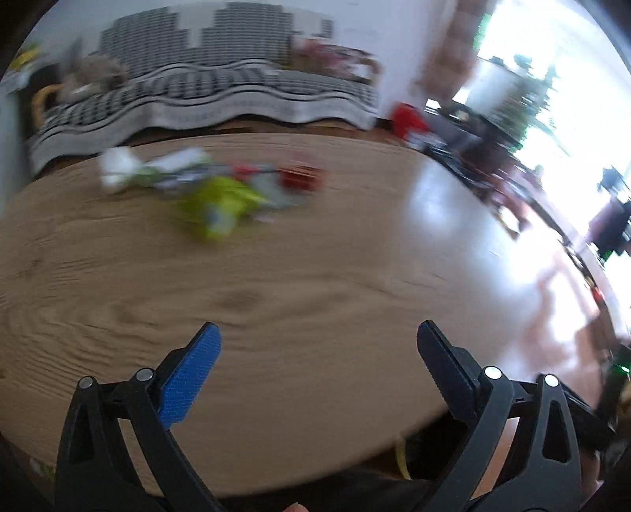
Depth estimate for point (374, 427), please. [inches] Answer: 6.3 inches
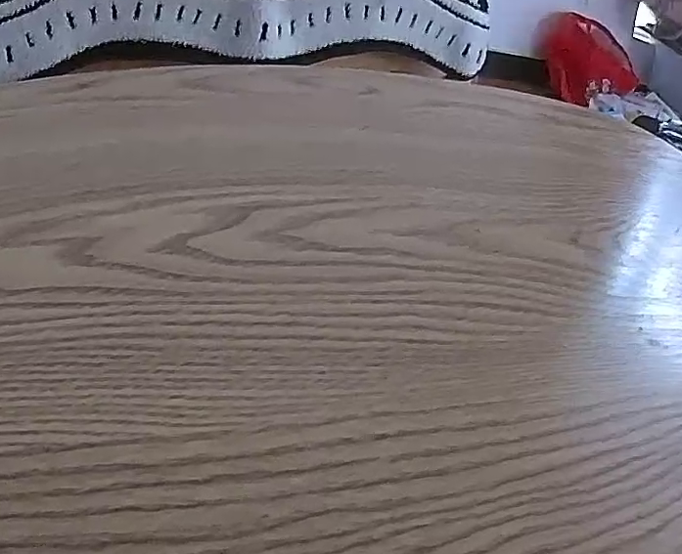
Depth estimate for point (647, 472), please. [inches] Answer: 6.7 inches
